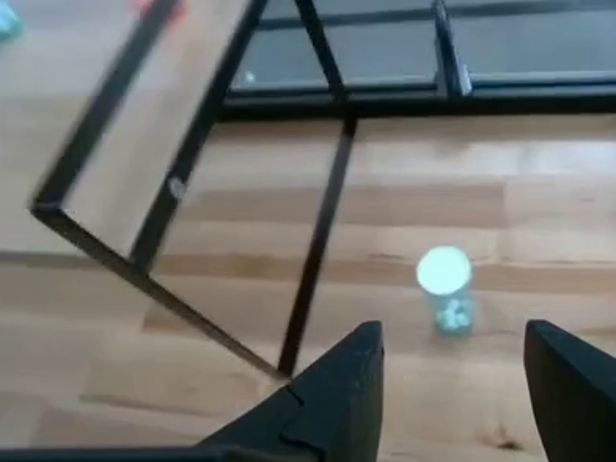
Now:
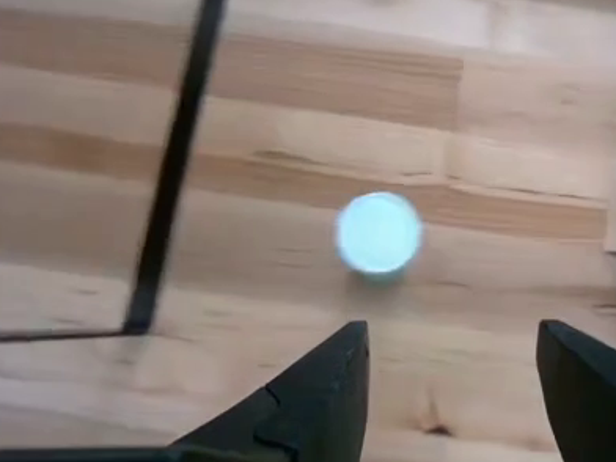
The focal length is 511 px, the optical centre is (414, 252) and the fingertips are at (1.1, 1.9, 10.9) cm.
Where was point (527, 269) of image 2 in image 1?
[569, 317]
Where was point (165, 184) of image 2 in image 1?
[306, 281]
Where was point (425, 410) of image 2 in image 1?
[494, 429]
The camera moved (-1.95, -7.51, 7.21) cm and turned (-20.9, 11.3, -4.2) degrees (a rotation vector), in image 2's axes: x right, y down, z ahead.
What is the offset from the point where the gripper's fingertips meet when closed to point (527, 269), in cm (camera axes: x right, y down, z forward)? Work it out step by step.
In image 1: (569, 317)
Lens distortion: small
Corrected for the turn = (569, 317) rotated by (20.9, -11.3, 4.2) degrees = (466, 136)
Shift in y = 136 - 269 = -133 px
Pixels from centre = 136 - 252 = -116 px
Depth = (focal length * move down - pixels from centre * move ahead) / shift = (511 * (-7.51) - (-116) * 7.21) / (-133) = (-3837.61 - (-836.36)) / (-133) = -3001.25 / (-133) = 22.6 cm
Right of the camera = (x - centre x) * depth / focal length = (527 - 414) * 22.6 / 511 = 5.0 cm
Down from the camera = (y - centre y) * depth / focal length = (269 - 252) * 22.6 / 511 = 0.8 cm
Offset = (right, down, depth) - fingertips = (5.0, 0.8, 22.6) - (1.1, 1.9, 10.9) = (3.9, -1.1, 11.7) cm
Between the fingers? no
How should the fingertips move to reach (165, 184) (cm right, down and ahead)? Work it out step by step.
In image 1: (306, 281)
Lens distortion: small
Corrected for the turn = (306, 281) rotated by (20.9, -11.3, 4.2) degrees = (190, 71)
Shift in y = 71 - 184 = -113 px
Pixels from centre = 71 - 252 = -181 px
Depth = (focal length * move down - pixels from centre * move ahead) / shift = (511 * (-7.51) - (-181) * 7.21) / (-113) = (-3837.61 - (-1305.01)) / (-113) = -2532.6 / (-113) = 22.4 cm
Right of the camera = (x - centre x) * depth / focal length = (165 - 414) * 22.4 / 511 = -10.9 cm
Down from the camera = (y - centre y) * depth / focal length = (184 - 252) * 22.4 / 511 = -3.0 cm
Offset = (right, down, depth) - fingertips = (-10.9, -3.0, 22.4) - (1.1, 1.9, 10.9) = (-12.0, -4.9, 11.5) cm
Between the fingers? no
